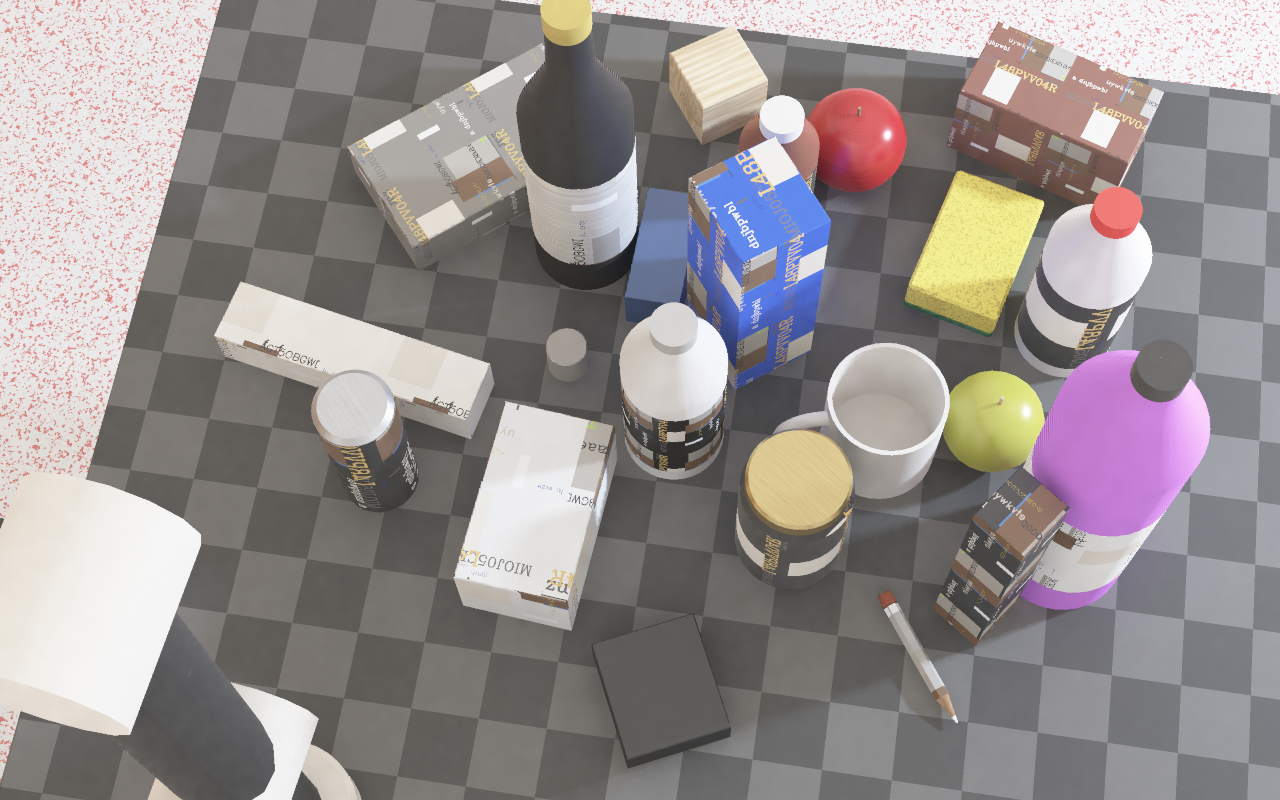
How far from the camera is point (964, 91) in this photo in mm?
1361

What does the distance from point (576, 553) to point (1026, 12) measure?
1356 millimetres

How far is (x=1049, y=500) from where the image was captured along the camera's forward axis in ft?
3.667

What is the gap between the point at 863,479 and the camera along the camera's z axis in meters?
1.298

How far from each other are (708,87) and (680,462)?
28.5 centimetres

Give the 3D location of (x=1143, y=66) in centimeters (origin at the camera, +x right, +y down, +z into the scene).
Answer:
(61.1, -40.5, 232.8)

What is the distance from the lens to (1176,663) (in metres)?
1.279

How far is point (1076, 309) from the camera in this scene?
1.262 m

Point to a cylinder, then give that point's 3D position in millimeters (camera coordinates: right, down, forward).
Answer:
[567,354], at (-51, -32, 1341)

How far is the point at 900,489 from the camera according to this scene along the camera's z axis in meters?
1.317

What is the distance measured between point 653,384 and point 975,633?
274mm

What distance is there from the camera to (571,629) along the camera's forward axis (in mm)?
1292

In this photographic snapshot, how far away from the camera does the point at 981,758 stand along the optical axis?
4.124 feet

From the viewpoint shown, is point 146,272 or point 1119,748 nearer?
point 1119,748

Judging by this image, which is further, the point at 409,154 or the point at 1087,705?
the point at 409,154

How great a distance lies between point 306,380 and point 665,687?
34.2 cm

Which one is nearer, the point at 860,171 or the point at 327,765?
the point at 327,765

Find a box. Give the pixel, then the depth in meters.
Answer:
(661,690), 1.249 meters

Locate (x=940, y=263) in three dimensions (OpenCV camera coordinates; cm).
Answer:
(21.3, -9.7, 136.0)
